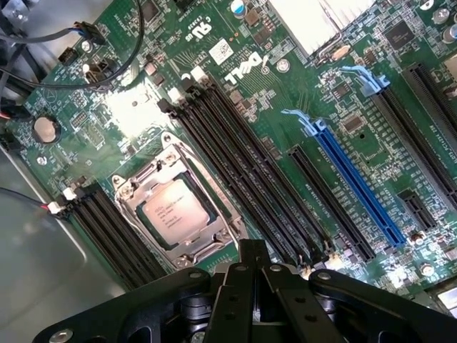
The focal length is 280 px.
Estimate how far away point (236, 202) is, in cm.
20.2
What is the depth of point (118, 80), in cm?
20.3
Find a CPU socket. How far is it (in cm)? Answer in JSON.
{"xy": [176, 206], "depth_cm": 20.6}
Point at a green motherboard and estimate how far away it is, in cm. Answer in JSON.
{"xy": [113, 128], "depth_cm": 21.2}
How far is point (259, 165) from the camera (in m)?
0.192
